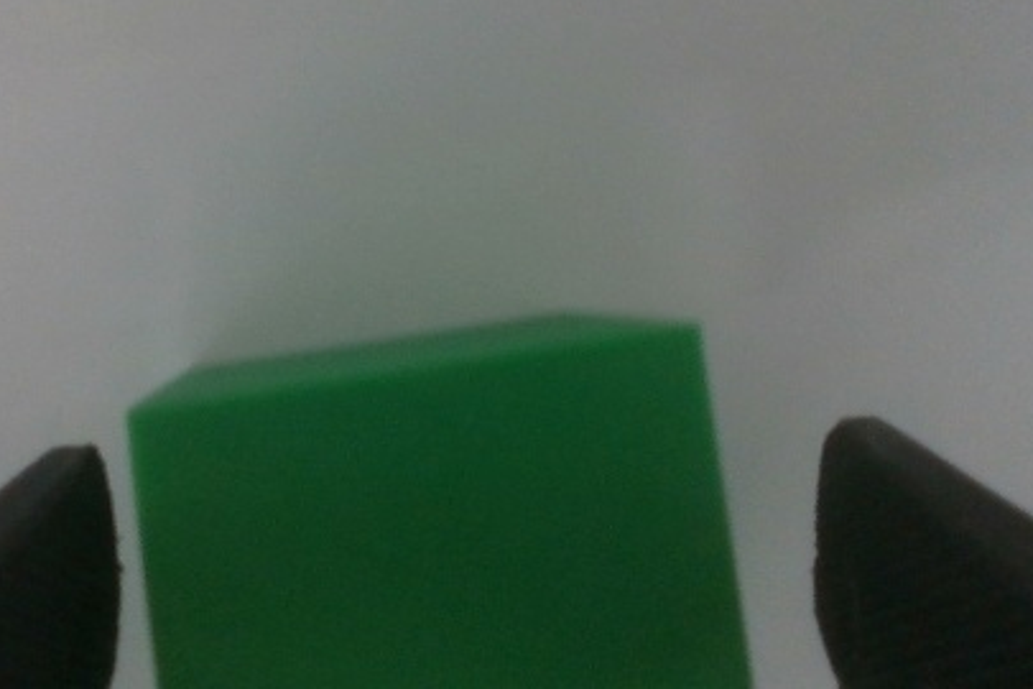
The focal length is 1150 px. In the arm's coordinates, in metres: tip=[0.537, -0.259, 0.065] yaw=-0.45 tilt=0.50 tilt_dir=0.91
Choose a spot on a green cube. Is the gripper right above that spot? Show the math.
Green cube: at (439, 519)
Spot straight below the gripper: (487, 513)
Error right in the picture ≈ -0.006 m
Error up in the picture ≈ 0.001 m
Picture right, in the arm's axes = (cos(yaw), sin(yaw)) = (cos(-0.45), sin(-0.45)) = (0.900, -0.435)
Picture up, in the arm's axes = (-sin(yaw), cos(yaw)) = (0.435, 0.900)
Move = error right × picture right + error up × picture up = -0.006 × (0.900, -0.435) + 0.001 × (0.435, 0.900) = (-0.005, 0.004) m
Target = tip + move = (0.537, -0.259) + (-0.005, 0.004) = (0.532, -0.255) m
Length of the move = √((-0.005)² + 0.004²) = 0.006 m
Lined up (within 0.02 m)? 0.006 < 0.02, so yes
